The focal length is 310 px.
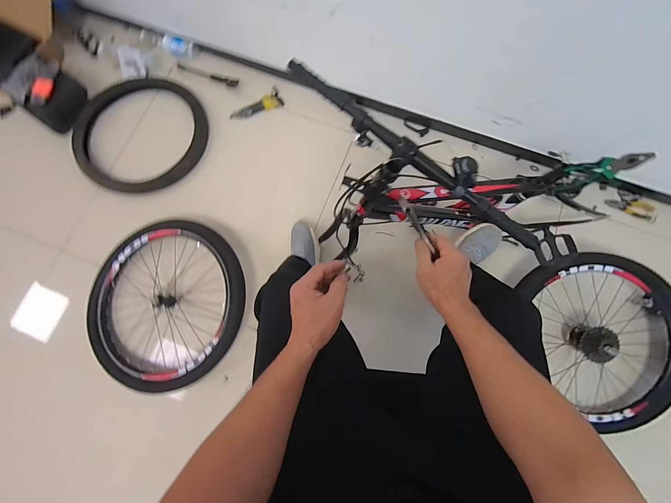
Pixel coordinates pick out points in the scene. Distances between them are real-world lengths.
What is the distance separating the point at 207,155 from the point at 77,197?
47.4 cm

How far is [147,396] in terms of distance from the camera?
0.939 metres

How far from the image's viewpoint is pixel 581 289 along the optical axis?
943 millimetres

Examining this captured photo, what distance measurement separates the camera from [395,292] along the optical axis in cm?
105.5

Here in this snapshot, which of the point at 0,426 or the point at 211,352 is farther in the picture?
the point at 211,352

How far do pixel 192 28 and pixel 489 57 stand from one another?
107.8cm

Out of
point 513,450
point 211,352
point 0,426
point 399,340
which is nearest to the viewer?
point 513,450

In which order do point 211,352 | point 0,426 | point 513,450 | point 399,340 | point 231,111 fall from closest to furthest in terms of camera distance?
point 513,450 < point 0,426 < point 211,352 < point 399,340 < point 231,111

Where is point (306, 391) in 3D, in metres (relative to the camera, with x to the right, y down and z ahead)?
(-0.050, 0.238, 0.522)

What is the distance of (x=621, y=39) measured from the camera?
818 millimetres

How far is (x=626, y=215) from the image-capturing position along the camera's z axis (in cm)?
109.5

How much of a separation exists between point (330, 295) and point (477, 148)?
1.010 meters

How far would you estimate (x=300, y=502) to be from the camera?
1.489 ft

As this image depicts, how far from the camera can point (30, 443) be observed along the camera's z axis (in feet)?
1.394

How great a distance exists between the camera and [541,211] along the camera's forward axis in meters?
1.128

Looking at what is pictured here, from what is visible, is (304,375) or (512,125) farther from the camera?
(512,125)

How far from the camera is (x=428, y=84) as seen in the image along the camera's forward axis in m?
1.072

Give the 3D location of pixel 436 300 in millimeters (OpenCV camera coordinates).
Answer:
(159, 76, 481)

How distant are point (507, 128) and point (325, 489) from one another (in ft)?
3.786

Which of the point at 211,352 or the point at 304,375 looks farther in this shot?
the point at 211,352

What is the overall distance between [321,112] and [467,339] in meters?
0.992

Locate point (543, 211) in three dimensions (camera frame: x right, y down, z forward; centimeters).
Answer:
(76.5, -14.5, 112.5)

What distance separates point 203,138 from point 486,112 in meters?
1.027
